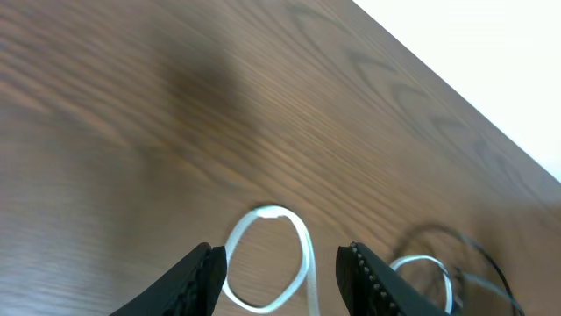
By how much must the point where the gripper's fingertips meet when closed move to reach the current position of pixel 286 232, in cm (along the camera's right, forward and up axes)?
(0.5, 20.3, -4.3)

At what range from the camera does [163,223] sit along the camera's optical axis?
24.0 centimetres

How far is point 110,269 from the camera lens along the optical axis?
0.214 metres

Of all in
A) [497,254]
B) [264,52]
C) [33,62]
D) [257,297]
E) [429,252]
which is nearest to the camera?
[33,62]

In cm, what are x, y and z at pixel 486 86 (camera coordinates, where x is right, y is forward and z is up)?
(38.2, 52.9, 13.5)

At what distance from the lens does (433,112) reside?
495 millimetres

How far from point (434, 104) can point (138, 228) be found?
49.7cm

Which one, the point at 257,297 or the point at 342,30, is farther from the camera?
the point at 342,30

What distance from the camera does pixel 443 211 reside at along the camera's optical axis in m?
0.451

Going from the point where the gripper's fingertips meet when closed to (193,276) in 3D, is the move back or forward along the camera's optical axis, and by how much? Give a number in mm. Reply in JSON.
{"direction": "back", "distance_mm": 20}

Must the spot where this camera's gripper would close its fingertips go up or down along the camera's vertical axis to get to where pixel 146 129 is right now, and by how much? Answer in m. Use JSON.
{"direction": "up", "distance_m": 0.059}

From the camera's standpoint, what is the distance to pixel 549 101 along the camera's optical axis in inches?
20.68

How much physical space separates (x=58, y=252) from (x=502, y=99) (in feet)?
2.318

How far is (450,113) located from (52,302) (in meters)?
0.604

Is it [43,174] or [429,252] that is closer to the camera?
[43,174]

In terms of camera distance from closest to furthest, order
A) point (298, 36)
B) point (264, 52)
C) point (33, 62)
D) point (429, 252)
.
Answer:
point (33, 62), point (264, 52), point (298, 36), point (429, 252)

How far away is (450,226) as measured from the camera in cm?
45.2

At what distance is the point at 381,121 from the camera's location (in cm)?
41.6

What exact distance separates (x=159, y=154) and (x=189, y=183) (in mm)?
36

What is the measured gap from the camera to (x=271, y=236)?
0.946ft

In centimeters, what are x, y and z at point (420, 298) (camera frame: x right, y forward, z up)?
(3.0, 6.1, -3.1)

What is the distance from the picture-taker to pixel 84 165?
21.9 centimetres

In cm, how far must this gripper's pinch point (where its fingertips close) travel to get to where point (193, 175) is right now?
18.5

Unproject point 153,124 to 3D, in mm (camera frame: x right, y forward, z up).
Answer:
(-114, 251, 30)

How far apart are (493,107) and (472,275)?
0.337m

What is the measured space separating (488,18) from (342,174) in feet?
1.079
